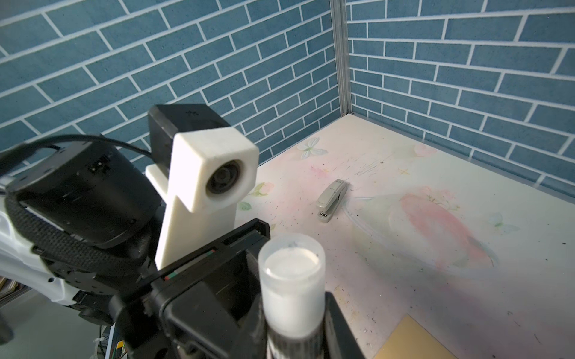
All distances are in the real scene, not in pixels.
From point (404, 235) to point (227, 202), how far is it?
15.57 inches

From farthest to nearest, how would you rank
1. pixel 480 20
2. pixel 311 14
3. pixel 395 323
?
pixel 311 14 > pixel 480 20 > pixel 395 323

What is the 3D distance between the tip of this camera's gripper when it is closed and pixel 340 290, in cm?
30.0

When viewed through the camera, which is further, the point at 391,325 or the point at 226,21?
the point at 226,21

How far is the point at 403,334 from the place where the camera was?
0.969 ft

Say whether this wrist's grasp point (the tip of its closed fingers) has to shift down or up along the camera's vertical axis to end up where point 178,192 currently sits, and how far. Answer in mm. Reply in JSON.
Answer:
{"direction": "up", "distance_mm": 48}

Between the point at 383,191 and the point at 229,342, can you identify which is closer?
the point at 229,342

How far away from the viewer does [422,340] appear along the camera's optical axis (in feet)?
0.94

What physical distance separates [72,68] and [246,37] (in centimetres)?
38.3

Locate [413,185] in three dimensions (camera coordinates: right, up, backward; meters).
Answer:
(0.280, 0.007, -0.469)

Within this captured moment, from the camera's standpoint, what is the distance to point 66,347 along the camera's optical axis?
41.6cm

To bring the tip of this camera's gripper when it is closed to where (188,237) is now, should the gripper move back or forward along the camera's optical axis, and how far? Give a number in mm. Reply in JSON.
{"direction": "forward", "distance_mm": 23}

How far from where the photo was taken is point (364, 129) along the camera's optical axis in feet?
2.20

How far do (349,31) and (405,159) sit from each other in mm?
420

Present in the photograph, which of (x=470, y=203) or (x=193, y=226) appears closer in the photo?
(x=193, y=226)

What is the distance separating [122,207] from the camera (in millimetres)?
144

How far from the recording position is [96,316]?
30.3cm

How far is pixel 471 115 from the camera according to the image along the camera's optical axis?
460mm

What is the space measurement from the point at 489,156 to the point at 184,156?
2.080 feet

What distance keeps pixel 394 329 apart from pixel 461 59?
510 mm

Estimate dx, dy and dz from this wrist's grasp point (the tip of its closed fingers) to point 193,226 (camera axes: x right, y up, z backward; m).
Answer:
(-0.055, 0.030, -0.020)

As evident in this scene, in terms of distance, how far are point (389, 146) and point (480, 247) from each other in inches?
12.40

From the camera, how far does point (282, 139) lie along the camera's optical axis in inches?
29.37

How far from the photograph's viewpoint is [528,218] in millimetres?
359

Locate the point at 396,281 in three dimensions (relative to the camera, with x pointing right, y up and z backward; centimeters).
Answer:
(17.6, -14.8, -34.5)

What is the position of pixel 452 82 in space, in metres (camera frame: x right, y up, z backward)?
(0.363, 0.225, -0.460)

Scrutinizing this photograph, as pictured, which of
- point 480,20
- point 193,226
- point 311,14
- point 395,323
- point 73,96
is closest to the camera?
point 193,226
